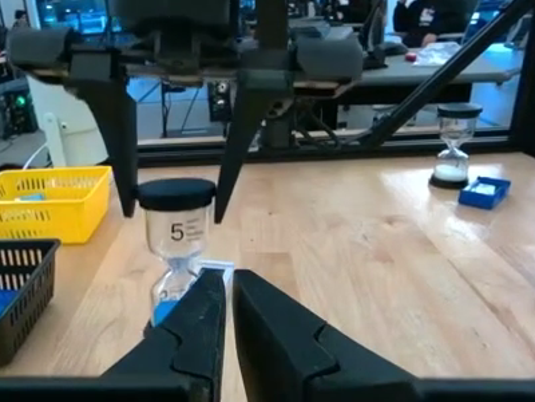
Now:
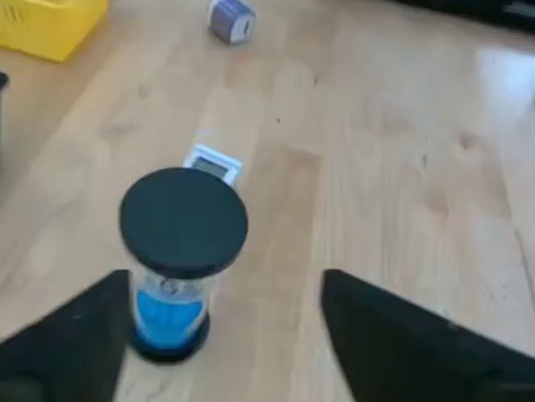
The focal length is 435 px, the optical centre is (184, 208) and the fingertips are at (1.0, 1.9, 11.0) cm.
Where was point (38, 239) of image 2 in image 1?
[97, 344]
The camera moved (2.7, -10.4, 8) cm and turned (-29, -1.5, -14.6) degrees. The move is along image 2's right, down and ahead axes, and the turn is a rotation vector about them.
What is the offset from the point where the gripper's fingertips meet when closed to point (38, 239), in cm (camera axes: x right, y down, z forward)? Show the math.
Same point in image 1: (97, 344)
Lens distortion: small
With the camera's turn undone = (97, 344) rotated by (29, 1.5, 14.6) degrees = (107, 96)
Parallax in y = 96 - 239 = -143 px
Pixels from centre = 96 - 208 = -112 px
Depth = (focal length * move down - pixels from centre * move ahead) / parallax = (435 * (-10.4) - (-112) * 8) / (-143) = (-4524 - (-896)) / (-143) = -3628 / (-143) = 25.4 cm
Right of the camera = (x - centre x) * depth / focal length = (38 - 184) * 25.4 / 435 = -8.5 cm
Down from the camera = (y - centre y) * depth / focal length = (239 - 208) * 25.4 / 435 = 1.8 cm
From the fingertips = (right, down, depth) - fingertips = (-8.5, 1.8, 25.4) - (1.0, 1.9, 11.0) = (-9.5, -0.1, 14.4) cm
Would closing now pinch that exact spot? no
